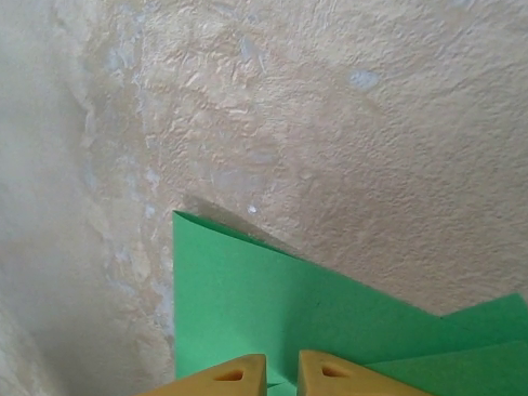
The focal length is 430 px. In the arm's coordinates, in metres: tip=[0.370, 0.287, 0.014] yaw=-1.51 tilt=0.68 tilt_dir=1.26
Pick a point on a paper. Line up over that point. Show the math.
Paper: pixel (247, 298)
Going straight down, the gripper lands at: (287, 368)
Gap right in the image ≈ -0.011 m
Gap up in the image ≈ 0.014 m
Image right, in the arm's axes = (cos(yaw), sin(yaw)) = (cos(-1.51), sin(-1.51)) = (0.061, -0.998)
Image up, in the arm's axes = (-sin(yaw), cos(yaw)) = (0.998, 0.061)
Move = gap right · image right + gap up · image up = -0.011 · (0.061, -0.998) + 0.014 · (0.998, 0.061) = (0.013, 0.012) m
New position = tip + move = (0.370, 0.287) + (0.013, 0.012) = (0.383, 0.299) m
Distance to move = √(0.013² + 0.012²) = 0.018 m
Lined up to begin with (within 0.02 m)? 0.018 < 0.02, so yes
